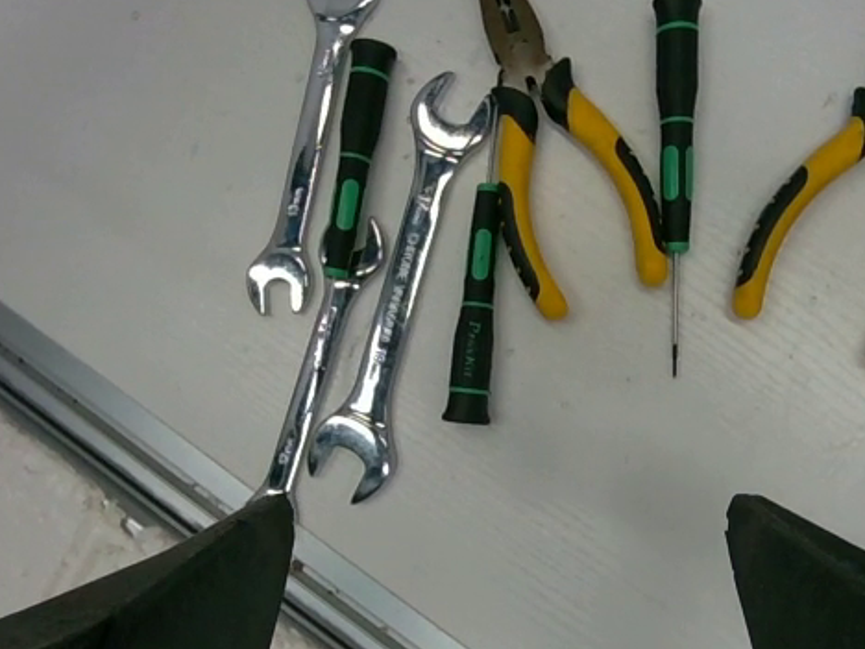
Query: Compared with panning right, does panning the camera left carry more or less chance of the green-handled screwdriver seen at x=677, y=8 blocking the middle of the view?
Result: less
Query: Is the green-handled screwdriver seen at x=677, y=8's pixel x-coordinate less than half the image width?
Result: no
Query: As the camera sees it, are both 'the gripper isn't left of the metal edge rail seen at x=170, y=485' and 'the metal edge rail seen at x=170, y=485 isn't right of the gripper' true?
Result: yes
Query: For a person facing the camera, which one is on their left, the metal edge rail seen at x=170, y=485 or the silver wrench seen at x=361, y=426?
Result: the silver wrench
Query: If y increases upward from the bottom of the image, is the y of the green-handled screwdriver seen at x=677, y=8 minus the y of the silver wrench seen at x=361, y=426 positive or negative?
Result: positive
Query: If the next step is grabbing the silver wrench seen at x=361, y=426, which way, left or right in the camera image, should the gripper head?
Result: left
